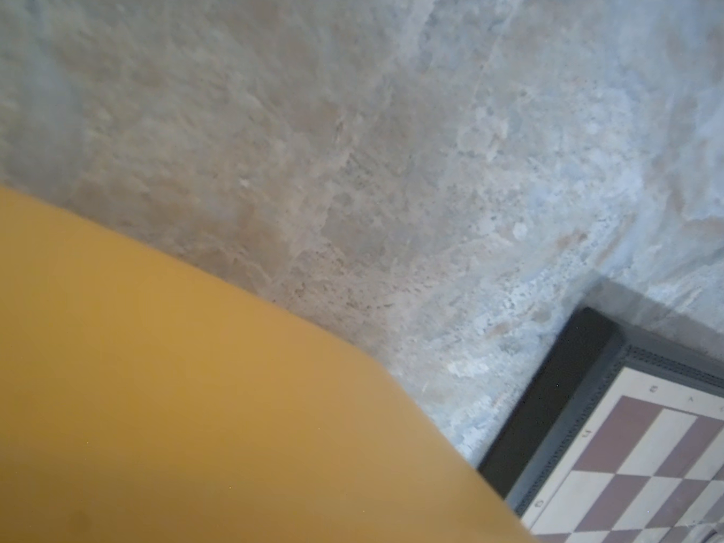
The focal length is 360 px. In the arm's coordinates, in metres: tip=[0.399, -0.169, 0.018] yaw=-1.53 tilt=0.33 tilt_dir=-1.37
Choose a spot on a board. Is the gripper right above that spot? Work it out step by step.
Board: at (655, 434)
Where the gripper would land: (305, 428)
Gap right in the picture ≈ 0.141 m
Gap up in the picture ≈ -0.035 m
Picture right, in the arm's axes = (cos(yaw), sin(yaw)) = (cos(-1.53), sin(-1.53)) = (0.041, -0.999)
Picture up, in the arm's axes = (-sin(yaw), cos(yaw)) = (0.999, 0.041)
Move = gap right × picture right + gap up × picture up = 0.141 × (0.041, -0.999) + (-0.035) × (0.999, 0.041) = (-0.029, -0.142) m
Goal = tip + move = (0.399, -0.169) + (-0.029, -0.142) = (0.370, -0.311) m
Distance to move = √((-0.029)² + (-0.142)²) = 0.145 m
Lined up (within 0.02 m)? 0.145 ≥ 0.02, so no
